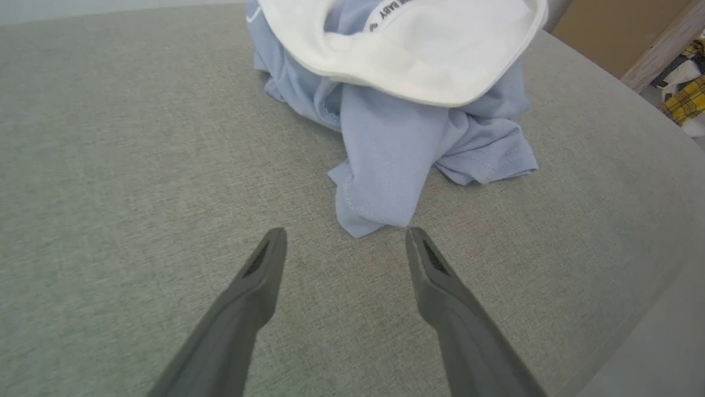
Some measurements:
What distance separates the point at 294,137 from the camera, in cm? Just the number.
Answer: 20.1
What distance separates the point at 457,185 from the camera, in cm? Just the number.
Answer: 21.3
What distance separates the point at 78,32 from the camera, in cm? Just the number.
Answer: 24.0
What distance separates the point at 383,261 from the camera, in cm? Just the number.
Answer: 16.9
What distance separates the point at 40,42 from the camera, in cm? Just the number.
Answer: 22.5
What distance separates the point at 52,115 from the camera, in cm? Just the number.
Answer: 17.7
